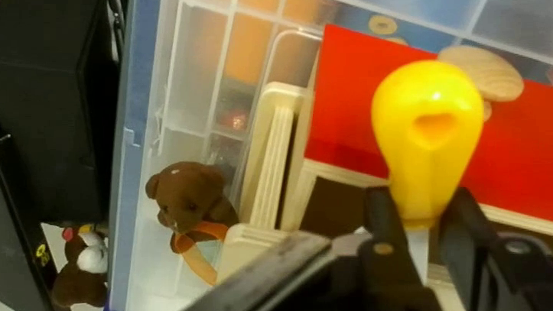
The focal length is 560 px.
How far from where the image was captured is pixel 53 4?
37.5cm

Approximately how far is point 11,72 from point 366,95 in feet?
0.784

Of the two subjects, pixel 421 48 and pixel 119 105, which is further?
pixel 119 105

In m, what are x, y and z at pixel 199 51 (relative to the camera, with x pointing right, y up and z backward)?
(-0.036, 0.050, -0.273)

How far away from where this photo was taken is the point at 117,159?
0.391 metres

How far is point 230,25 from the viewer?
26.3 cm

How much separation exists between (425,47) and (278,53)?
0.228 ft

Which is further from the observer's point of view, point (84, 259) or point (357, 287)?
point (84, 259)

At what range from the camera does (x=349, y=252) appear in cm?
13.1

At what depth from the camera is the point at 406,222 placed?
165 mm

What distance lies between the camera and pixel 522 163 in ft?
0.633

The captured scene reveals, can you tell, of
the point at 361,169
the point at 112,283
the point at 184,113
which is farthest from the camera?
the point at 112,283

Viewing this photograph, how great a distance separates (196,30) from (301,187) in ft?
0.385

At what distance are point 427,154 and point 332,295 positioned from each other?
0.047m

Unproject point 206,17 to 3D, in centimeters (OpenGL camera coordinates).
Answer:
(-3.1, 6.3, -26.2)

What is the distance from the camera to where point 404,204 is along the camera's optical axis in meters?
0.159

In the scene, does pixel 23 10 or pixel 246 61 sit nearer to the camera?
pixel 246 61

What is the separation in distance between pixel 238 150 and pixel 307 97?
82mm

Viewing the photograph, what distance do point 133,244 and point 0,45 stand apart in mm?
144

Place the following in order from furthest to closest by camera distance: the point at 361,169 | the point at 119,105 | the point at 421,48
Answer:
the point at 119,105 > the point at 421,48 > the point at 361,169

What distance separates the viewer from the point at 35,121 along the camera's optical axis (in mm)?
386

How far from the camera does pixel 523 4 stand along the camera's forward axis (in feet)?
0.781

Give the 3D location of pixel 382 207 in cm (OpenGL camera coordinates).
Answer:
(2.9, -1.4, -14.8)
